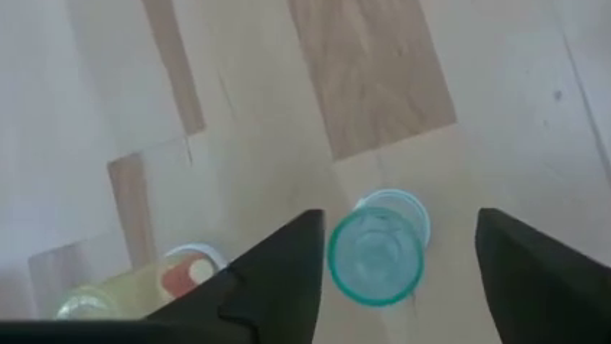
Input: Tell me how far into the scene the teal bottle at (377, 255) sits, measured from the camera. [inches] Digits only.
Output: 4.2
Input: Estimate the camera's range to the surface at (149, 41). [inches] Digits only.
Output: 7.3
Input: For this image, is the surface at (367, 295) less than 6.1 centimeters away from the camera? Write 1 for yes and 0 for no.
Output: 0
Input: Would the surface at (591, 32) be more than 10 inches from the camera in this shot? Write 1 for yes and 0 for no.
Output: 0
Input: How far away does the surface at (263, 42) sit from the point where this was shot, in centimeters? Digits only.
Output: 17.5
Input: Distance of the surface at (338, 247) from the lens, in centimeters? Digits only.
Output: 10.8
